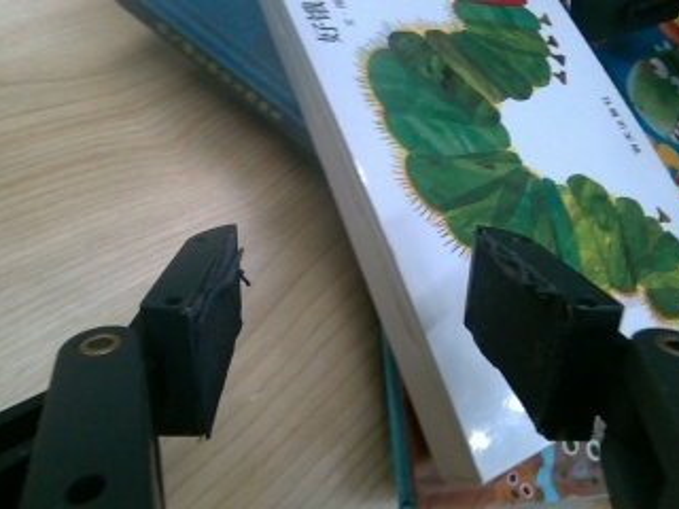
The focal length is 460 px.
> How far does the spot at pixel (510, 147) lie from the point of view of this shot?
148 millimetres
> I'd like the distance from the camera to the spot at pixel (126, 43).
159 millimetres
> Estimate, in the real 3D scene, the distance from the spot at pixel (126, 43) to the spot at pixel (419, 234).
125 millimetres
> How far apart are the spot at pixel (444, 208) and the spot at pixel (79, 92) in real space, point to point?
123 millimetres
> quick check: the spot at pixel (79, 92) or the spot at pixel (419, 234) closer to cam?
the spot at pixel (419, 234)
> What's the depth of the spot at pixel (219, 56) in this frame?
137 millimetres
